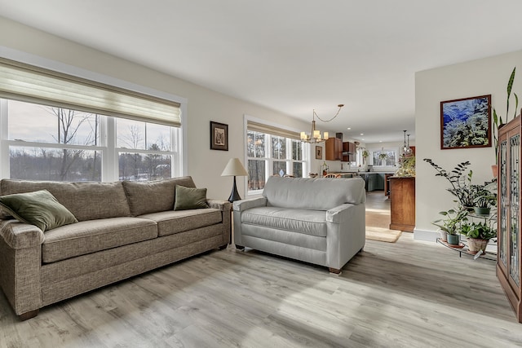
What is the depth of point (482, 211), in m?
2.726
